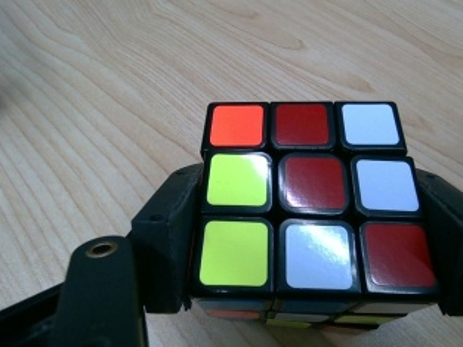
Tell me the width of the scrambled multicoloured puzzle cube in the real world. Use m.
0.06
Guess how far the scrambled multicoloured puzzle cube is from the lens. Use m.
0.08
